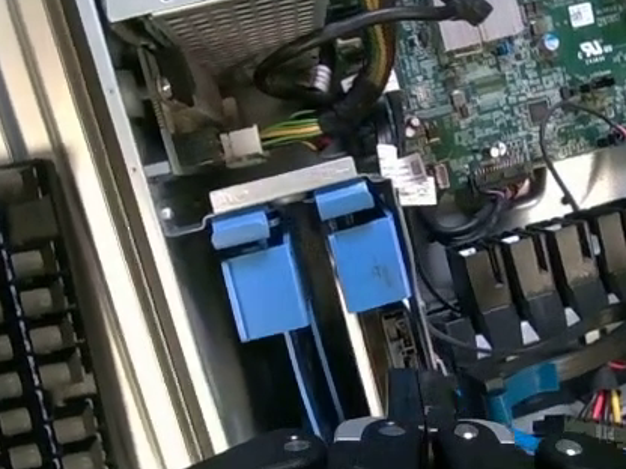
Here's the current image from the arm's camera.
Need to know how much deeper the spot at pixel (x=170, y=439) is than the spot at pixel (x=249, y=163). 10.9 cm
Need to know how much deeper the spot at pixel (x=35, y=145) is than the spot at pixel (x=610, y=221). 8.6 cm
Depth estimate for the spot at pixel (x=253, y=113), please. 31.7 cm
